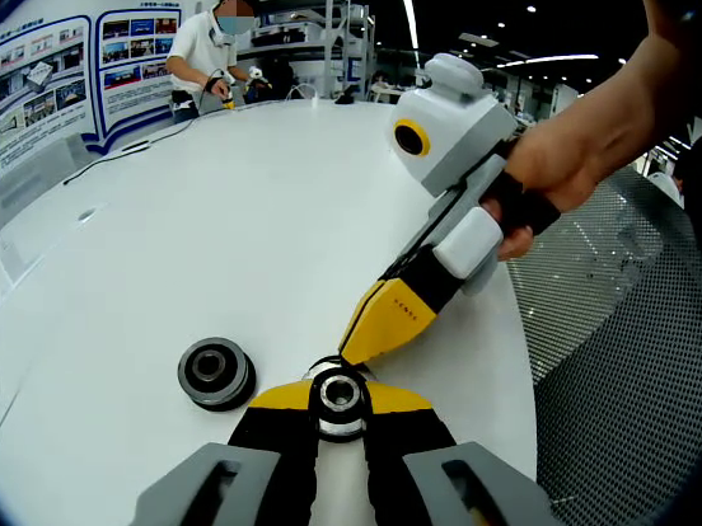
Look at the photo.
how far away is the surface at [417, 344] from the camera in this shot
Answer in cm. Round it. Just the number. 17
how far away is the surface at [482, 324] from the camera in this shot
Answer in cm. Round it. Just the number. 18
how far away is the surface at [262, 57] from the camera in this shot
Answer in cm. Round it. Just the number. 199
